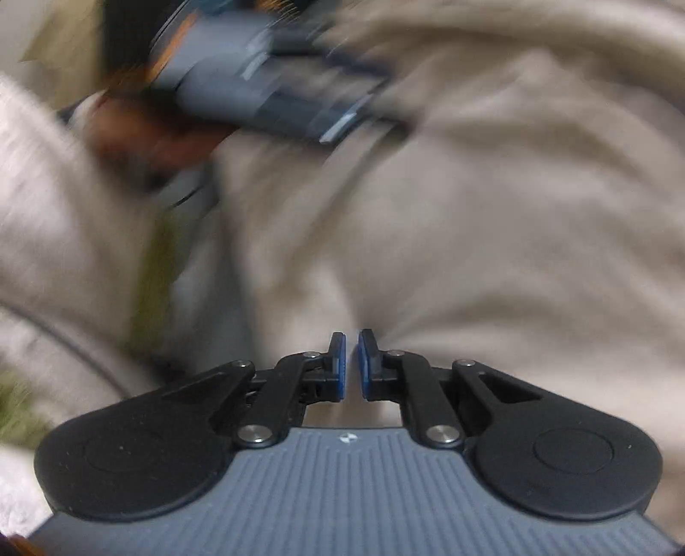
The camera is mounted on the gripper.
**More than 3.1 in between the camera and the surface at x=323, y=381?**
yes

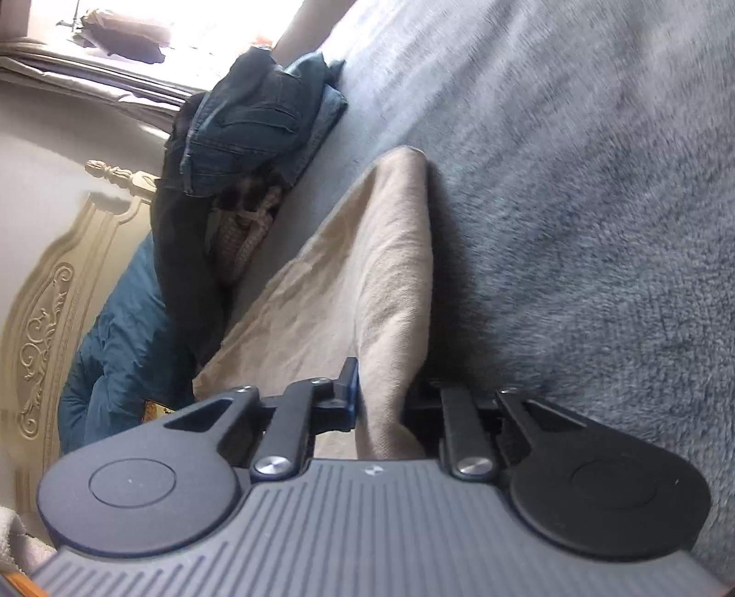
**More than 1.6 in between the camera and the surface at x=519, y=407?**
yes

